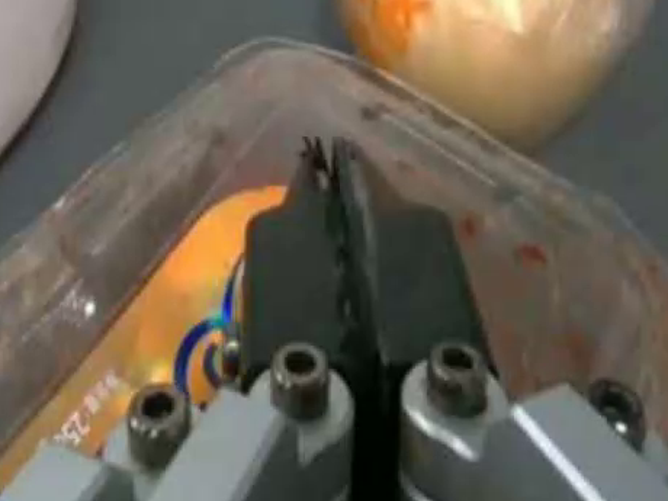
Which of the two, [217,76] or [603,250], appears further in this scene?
[217,76]

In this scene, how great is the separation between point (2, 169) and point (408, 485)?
15.7 cm

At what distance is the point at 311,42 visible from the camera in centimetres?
23.1

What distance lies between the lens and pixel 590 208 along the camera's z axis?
0.599ft

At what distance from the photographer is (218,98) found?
209 mm

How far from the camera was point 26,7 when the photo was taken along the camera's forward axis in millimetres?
190

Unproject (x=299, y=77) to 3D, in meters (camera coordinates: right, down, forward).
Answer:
(-0.010, -0.039, 0.207)

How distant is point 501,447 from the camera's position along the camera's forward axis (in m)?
0.08

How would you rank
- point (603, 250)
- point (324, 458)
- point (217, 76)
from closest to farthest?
point (324, 458)
point (603, 250)
point (217, 76)

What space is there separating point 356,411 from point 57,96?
15.7cm

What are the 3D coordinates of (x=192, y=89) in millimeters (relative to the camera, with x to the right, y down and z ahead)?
(-44, -38, 216)

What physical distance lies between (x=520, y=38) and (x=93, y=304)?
0.12 meters

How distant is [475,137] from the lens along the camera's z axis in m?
0.19

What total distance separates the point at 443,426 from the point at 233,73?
0.14 m

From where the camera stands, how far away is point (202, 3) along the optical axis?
0.24 meters

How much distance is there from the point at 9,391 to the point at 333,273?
0.292 ft

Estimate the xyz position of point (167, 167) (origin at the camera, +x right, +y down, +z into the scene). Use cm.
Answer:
(-4.6, -1.8, 19.3)

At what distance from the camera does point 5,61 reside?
0.19 meters

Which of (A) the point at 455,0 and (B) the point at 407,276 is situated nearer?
(B) the point at 407,276

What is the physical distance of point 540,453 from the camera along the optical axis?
0.08 m

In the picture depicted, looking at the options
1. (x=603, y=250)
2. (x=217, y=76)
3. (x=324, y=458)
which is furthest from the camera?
(x=217, y=76)

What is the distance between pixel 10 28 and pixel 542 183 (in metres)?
0.14

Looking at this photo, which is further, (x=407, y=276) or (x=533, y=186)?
(x=533, y=186)
